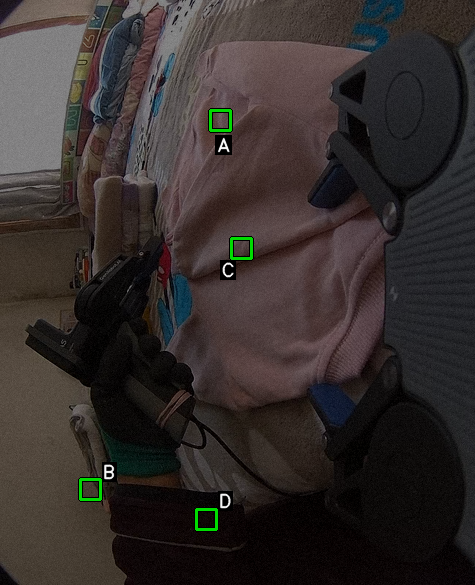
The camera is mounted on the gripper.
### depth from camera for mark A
About 9.0 inches.

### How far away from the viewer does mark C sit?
About 7.8 inches.

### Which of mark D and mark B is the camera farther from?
Mark B.

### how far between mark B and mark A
About 74.6 inches.

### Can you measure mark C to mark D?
About 9.4 inches.

